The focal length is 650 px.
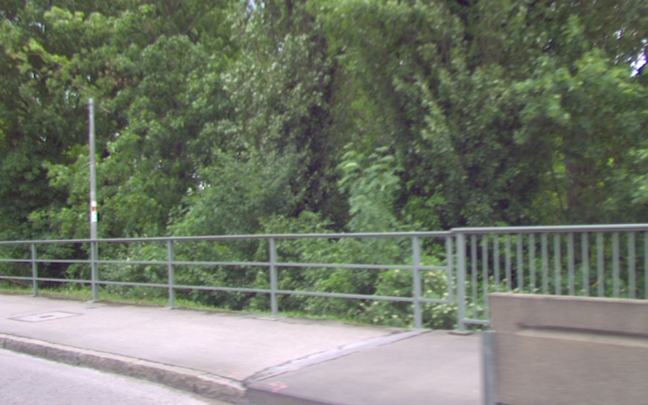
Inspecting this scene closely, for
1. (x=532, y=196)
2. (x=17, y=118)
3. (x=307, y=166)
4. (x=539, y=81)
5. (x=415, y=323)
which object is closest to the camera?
(x=415, y=323)

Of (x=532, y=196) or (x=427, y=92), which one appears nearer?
(x=427, y=92)

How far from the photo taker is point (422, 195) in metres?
11.6

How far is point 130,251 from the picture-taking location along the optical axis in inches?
569

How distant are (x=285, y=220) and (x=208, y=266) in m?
1.93

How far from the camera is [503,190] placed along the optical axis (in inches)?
428

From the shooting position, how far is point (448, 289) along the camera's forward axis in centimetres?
899

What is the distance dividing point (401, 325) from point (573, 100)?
4730 millimetres

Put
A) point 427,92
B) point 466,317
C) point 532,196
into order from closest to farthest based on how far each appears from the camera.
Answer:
1. point 466,317
2. point 427,92
3. point 532,196

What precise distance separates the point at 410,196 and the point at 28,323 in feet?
22.1

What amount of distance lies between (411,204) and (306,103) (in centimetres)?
439

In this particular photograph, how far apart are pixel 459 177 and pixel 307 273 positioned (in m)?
3.15

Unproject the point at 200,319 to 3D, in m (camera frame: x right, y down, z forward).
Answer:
(-1.73, 1.59, 9.10)

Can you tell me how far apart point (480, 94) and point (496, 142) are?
83cm

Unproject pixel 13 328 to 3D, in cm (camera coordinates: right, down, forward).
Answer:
(-438, 173, 915)

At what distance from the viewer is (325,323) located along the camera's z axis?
8.34m

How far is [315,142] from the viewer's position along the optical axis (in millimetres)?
16033

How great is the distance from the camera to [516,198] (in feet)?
36.7

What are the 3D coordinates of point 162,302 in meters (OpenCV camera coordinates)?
(-2.87, 1.74, 11.60)

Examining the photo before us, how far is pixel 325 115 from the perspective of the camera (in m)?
17.0

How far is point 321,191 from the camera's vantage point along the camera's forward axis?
16.6 metres

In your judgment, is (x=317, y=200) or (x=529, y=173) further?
(x=317, y=200)

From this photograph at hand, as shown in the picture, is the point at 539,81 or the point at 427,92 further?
the point at 427,92
